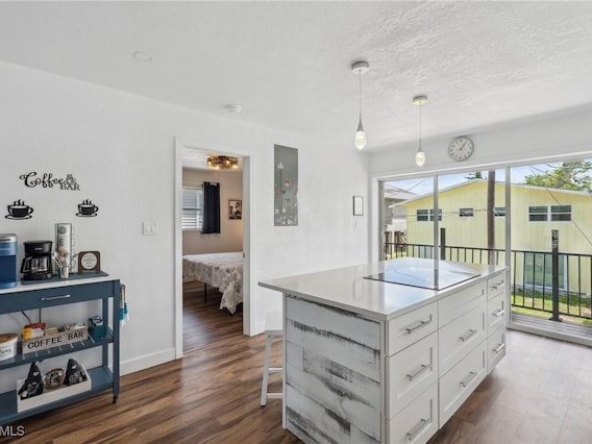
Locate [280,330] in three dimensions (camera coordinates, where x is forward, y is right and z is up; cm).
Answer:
(211, -10, -73)

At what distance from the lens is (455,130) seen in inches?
153

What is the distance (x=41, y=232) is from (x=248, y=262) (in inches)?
73.9

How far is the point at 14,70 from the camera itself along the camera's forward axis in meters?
2.16

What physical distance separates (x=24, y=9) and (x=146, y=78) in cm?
82

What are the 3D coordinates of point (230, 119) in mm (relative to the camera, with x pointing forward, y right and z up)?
(3350, -693, 1088)

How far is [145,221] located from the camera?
2.76m

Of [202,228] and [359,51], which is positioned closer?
[359,51]

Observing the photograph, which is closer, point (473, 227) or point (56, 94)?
point (56, 94)

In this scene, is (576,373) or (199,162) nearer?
(576,373)

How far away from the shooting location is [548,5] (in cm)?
167

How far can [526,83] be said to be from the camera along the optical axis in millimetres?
2582

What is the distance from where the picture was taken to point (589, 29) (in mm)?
1882

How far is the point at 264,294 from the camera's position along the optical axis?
145 inches

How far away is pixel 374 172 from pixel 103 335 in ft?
13.8

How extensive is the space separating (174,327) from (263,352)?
880 millimetres

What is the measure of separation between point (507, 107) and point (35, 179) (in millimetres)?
4085

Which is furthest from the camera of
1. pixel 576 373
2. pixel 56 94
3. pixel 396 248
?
pixel 396 248

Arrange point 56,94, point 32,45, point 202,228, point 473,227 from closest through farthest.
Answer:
point 32,45 → point 56,94 → point 473,227 → point 202,228

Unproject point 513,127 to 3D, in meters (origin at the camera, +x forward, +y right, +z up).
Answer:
(3.72, 2.49, 1.08)

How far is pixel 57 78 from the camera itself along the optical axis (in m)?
2.32

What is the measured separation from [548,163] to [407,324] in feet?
10.8

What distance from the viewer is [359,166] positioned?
501 cm
